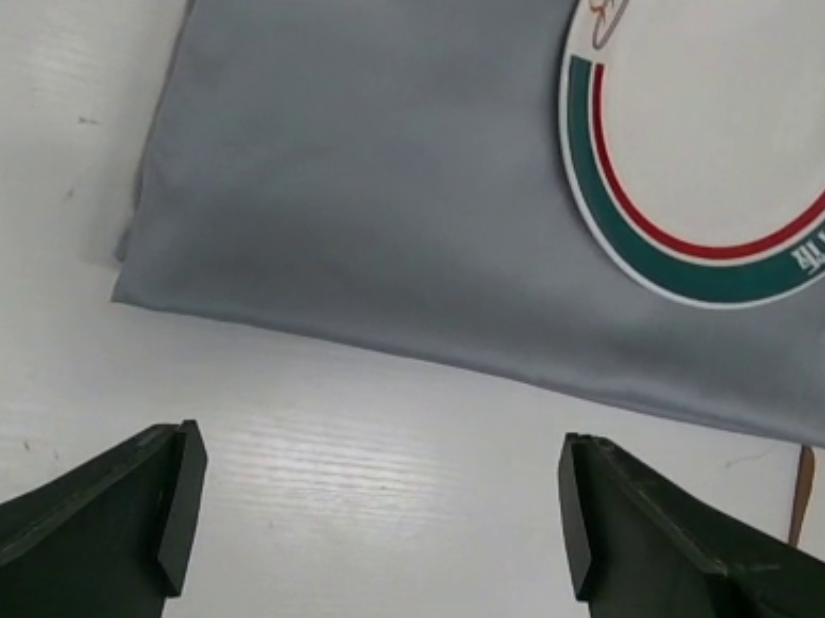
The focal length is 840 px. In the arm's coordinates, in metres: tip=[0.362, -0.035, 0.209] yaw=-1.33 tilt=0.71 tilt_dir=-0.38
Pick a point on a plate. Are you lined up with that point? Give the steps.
Plate: at (753, 54)
Going straight down, the gripper lands at: (174, 256)
Offset right in the picture ≈ 0.277 m
Offset up in the picture ≈ 0.073 m
Picture right, in the arm's axes = (cos(yaw), sin(yaw)) = (cos(-1.33), sin(-1.33)) = (0.238, -0.971)
Picture up, in the arm's axes = (-sin(yaw), cos(yaw)) = (0.971, 0.238)
Move = offset right * picture right + offset up * picture up = 0.277 * (0.238, -0.971) + 0.073 * (0.971, 0.238) = (0.137, -0.252) m
Target = tip + move = (0.362, -0.035) + (0.137, -0.252) = (0.499, -0.287) m
Distance to move = sqrt(0.137^2 + (-0.252)^2) = 0.287 m
Lined up (within 0.02 m)? 0.287 >= 0.02, so no
